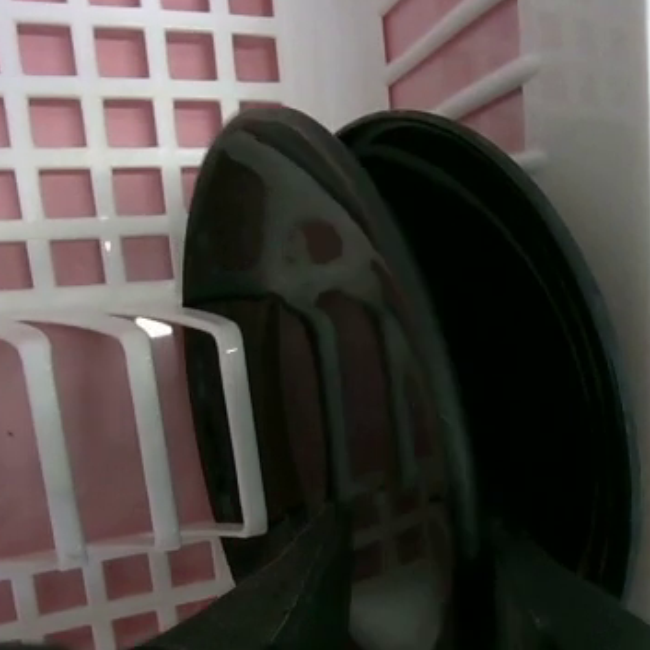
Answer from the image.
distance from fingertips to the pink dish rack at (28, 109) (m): 0.166
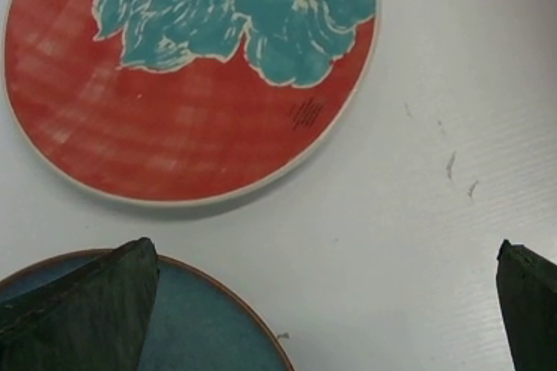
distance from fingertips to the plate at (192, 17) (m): 0.242
